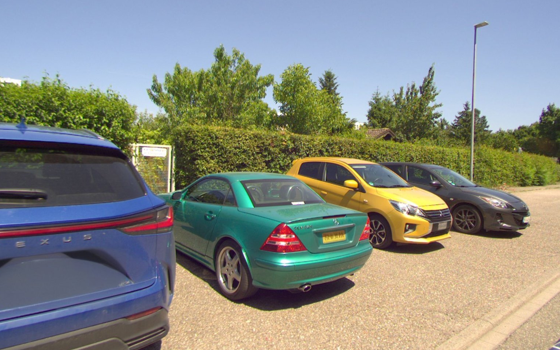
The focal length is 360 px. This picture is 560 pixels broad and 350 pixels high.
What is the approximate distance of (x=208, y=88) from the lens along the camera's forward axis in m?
12.2

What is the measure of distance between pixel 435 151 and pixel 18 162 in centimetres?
1829

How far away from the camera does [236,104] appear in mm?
12724

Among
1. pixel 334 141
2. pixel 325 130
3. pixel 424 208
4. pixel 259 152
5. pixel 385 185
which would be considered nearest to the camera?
pixel 424 208

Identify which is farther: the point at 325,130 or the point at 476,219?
the point at 325,130

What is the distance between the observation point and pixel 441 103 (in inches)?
904

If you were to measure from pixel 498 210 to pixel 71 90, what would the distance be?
30.6ft

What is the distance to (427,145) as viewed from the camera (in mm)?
19604

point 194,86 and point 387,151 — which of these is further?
point 387,151

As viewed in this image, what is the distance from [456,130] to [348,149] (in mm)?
57114

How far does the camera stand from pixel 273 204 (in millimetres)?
4100

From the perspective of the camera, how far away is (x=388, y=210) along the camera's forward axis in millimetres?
6254

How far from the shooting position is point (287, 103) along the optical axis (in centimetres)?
1434

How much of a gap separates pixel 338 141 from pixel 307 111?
1.54 m

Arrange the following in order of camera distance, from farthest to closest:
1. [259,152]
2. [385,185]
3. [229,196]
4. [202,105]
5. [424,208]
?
[202,105] > [259,152] > [385,185] > [424,208] > [229,196]

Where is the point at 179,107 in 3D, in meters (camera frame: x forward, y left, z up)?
(13.64, 3.80, 2.48)

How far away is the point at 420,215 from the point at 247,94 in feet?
21.4

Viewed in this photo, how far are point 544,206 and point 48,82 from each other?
1672 centimetres

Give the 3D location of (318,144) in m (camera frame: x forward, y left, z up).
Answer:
(12.31, -1.29, 1.01)

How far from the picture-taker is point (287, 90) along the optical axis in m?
13.1

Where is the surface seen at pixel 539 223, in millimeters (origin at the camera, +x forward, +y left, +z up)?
(9962, -6988, -1246)

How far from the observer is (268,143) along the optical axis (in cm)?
1083

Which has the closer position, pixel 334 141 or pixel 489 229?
pixel 489 229
